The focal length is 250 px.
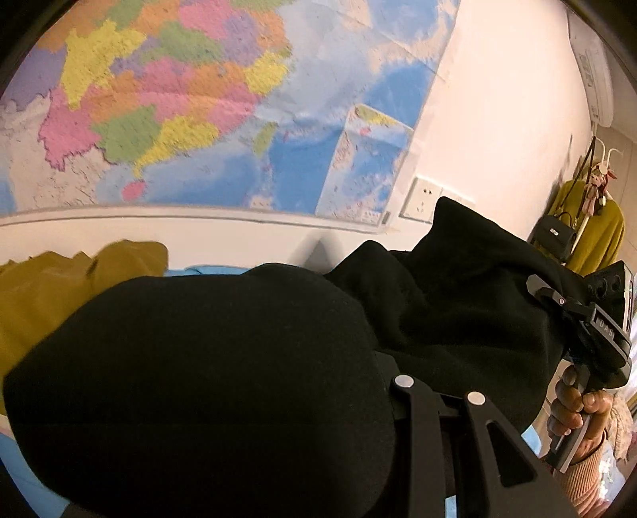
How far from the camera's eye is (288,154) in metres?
0.30

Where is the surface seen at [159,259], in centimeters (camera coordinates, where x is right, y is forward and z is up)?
(-21.2, 28.0, 2.0)

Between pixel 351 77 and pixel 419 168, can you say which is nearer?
pixel 351 77

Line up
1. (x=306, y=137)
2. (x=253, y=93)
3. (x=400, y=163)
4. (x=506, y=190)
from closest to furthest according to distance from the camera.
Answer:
(x=253, y=93) → (x=306, y=137) → (x=400, y=163) → (x=506, y=190)

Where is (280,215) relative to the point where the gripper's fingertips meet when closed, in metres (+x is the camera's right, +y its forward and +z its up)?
(-0.056, 0.220, 0.120)

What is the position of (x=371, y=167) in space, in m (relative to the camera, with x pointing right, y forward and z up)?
(0.083, 0.356, 0.166)

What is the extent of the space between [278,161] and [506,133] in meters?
0.57

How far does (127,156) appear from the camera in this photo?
211mm

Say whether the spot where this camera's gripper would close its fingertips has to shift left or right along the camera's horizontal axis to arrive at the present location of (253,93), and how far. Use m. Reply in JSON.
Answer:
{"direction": "left", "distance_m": 0.078}

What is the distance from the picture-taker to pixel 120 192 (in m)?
0.23

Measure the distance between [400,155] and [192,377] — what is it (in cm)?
41.3

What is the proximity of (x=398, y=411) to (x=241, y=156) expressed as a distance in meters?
0.31

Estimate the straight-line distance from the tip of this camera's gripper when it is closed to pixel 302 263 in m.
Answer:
0.30

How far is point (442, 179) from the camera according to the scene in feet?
1.39

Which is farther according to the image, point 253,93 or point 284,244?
point 284,244

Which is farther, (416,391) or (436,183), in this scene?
(436,183)

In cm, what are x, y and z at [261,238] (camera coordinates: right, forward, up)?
(-8.6, 36.4, 5.3)

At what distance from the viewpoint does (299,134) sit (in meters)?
0.29

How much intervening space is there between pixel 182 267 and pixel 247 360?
32.2 centimetres

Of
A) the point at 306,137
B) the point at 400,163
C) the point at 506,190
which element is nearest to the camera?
the point at 306,137

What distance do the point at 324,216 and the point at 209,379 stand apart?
34.1 centimetres

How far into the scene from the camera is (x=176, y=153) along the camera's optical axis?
24.1 cm

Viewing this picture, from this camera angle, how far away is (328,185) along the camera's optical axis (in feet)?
1.15

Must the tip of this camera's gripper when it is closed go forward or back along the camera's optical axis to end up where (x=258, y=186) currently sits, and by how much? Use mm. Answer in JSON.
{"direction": "forward", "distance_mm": 181}

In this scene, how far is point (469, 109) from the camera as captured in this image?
1.109 feet

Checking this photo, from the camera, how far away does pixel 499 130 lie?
0.39 m

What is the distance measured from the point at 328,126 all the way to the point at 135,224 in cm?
30.0
